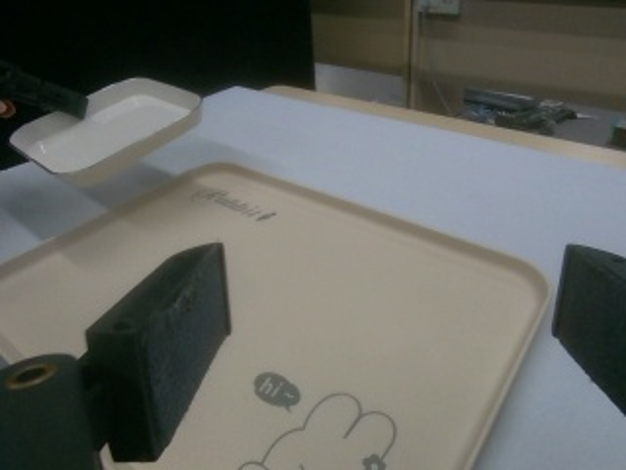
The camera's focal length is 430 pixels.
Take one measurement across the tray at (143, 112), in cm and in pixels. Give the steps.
True span ≈ 16.0 cm
Edge pixels: (37, 164), (190, 93)
Span in pixels = √((190 - 37)² + (164 - 93)²) = 169 px
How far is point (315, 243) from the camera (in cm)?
37.4
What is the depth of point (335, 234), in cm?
38.6
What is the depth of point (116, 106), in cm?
46.8
